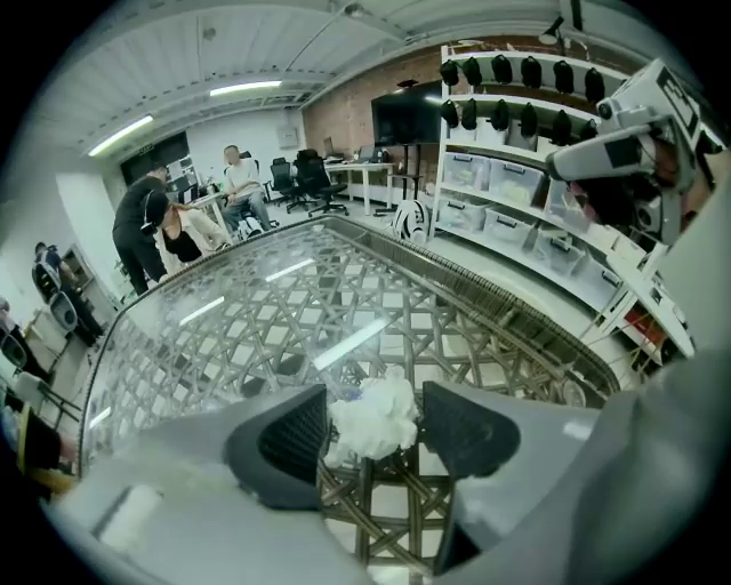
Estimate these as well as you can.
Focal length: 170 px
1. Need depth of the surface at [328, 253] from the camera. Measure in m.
0.30 meters
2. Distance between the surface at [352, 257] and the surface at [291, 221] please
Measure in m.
2.94 meters
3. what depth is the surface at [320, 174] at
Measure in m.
2.38 meters
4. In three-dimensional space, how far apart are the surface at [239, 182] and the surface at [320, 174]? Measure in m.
1.26 meters
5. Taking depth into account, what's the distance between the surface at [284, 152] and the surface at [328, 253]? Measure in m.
5.47 meters
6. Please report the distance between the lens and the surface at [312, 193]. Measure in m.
2.24 meters
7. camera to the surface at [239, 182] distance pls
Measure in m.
1.64 meters
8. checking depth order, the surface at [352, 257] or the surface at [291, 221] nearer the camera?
The surface at [352, 257]
